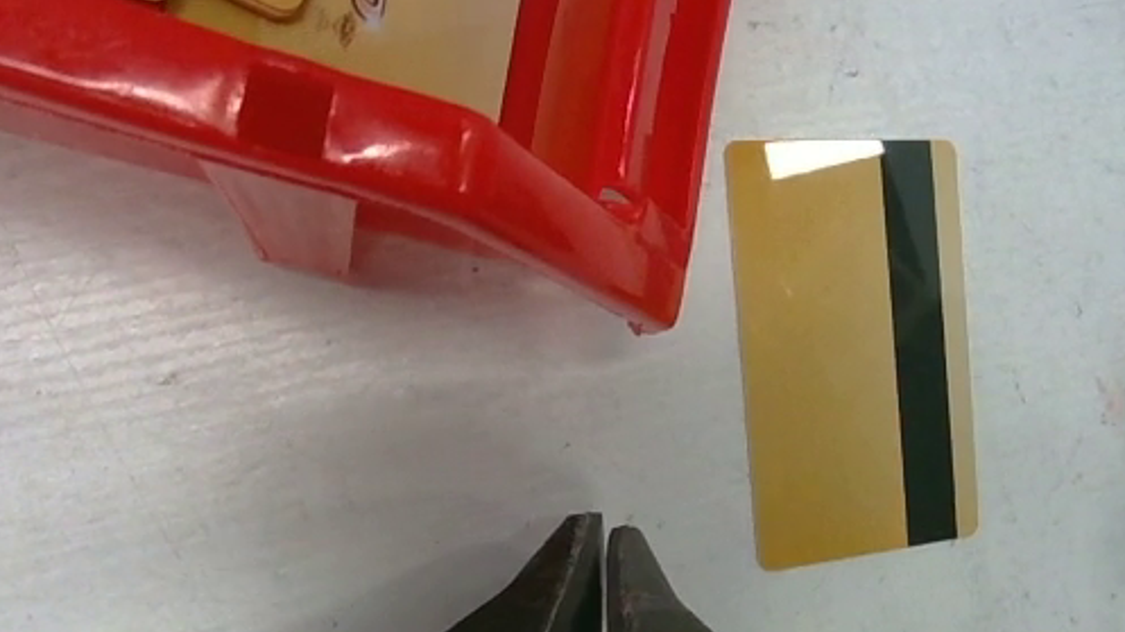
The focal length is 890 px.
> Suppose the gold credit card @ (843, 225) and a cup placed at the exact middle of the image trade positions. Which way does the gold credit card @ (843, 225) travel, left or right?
left
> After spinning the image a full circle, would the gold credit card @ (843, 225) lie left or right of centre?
right
